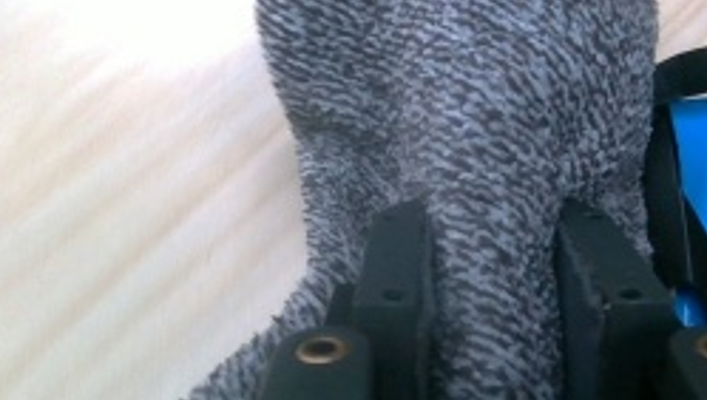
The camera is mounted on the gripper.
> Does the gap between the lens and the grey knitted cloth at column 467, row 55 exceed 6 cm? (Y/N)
Y
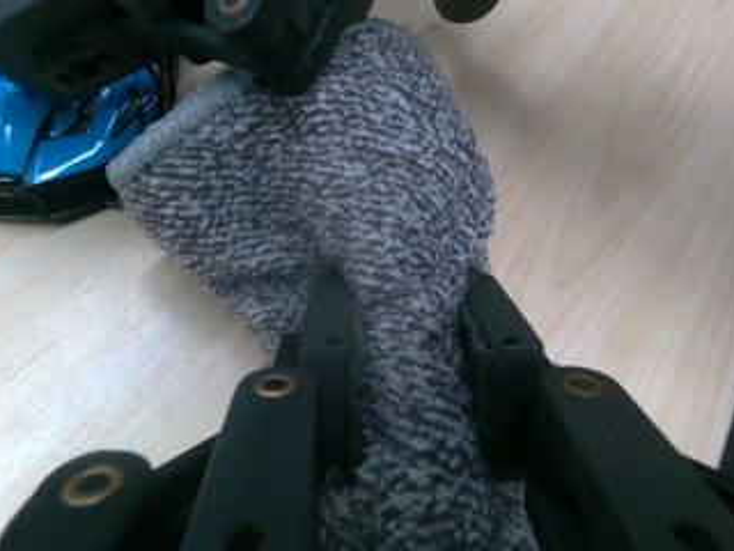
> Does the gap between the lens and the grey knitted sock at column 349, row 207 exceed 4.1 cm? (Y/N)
Y
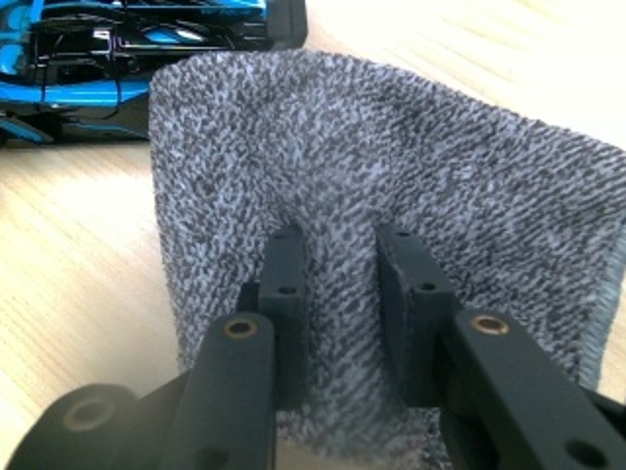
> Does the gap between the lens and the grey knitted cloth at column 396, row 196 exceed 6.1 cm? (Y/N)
Y
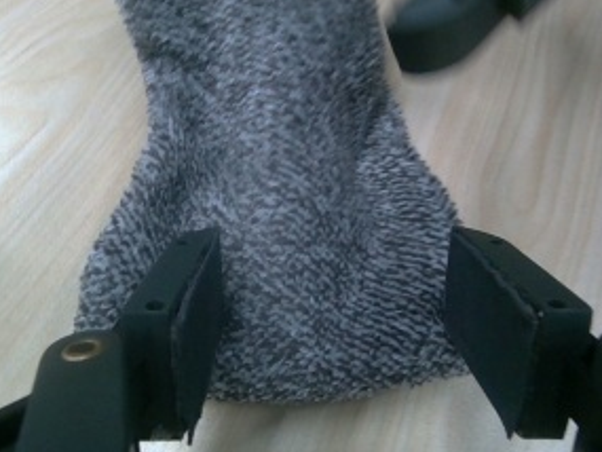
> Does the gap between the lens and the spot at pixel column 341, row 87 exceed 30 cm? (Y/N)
N
